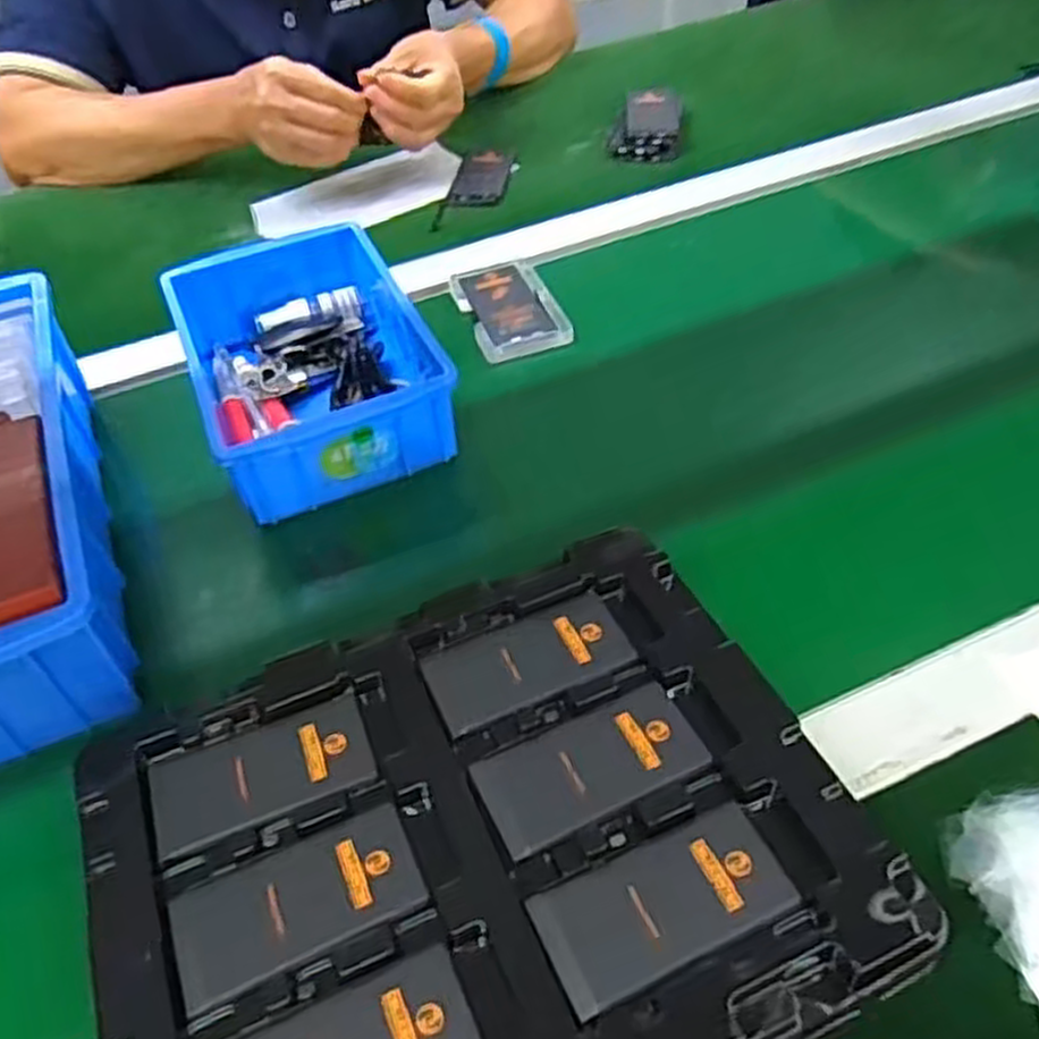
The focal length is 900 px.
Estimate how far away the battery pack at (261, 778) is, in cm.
36.7
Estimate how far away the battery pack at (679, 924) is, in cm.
32.2
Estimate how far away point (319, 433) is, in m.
0.522
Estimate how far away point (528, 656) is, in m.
0.394
